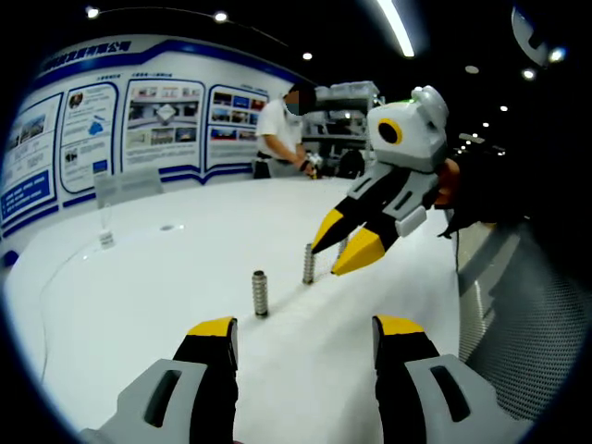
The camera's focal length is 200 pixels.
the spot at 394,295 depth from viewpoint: 9.6 inches.
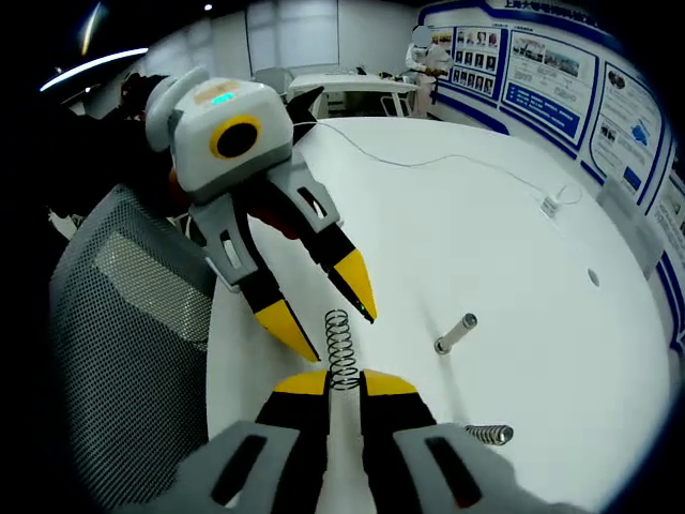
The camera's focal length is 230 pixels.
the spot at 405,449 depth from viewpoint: 1.8 inches.
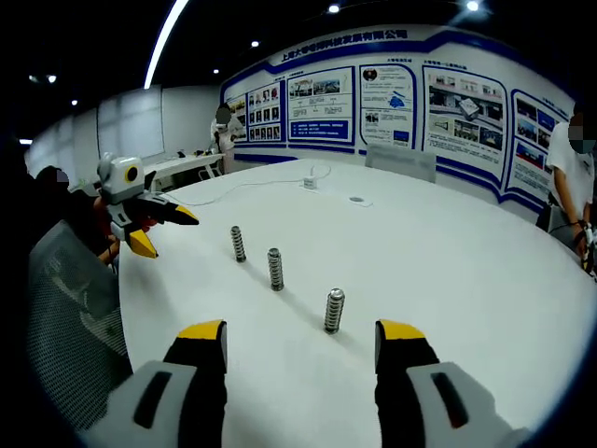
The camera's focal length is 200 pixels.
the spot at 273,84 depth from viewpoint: 103.1 inches.
